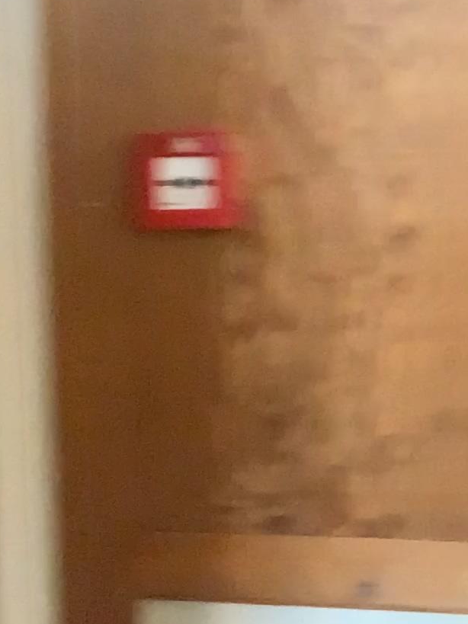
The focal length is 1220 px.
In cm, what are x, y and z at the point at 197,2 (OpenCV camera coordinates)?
(-5, -41, 165)

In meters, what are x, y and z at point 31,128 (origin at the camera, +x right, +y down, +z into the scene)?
(-0.27, -0.24, 1.59)

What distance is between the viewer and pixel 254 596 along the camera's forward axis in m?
1.78

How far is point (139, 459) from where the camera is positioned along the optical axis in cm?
175

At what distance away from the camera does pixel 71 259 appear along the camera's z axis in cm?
171

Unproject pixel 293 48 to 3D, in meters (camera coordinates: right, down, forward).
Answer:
(0.08, -0.35, 1.65)

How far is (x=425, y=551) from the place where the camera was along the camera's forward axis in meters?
1.74

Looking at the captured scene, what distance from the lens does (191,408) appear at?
1.73 metres

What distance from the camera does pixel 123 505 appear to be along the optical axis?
1765 millimetres

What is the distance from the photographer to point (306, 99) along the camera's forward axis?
1.66 meters

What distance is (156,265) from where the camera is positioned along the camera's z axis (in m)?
1.71

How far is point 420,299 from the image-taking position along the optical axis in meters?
1.69
